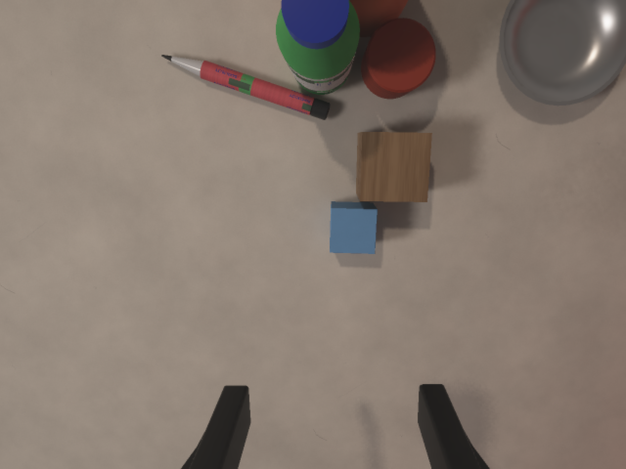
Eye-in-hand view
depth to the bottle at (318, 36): 18.6 centimetres
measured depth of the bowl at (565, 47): 30.7 centimetres
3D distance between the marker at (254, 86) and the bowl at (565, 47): 23.7 centimetres
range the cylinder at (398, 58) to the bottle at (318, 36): 10.6 centimetres
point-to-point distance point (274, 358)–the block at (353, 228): 14.9 centimetres
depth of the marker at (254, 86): 31.3 centimetres
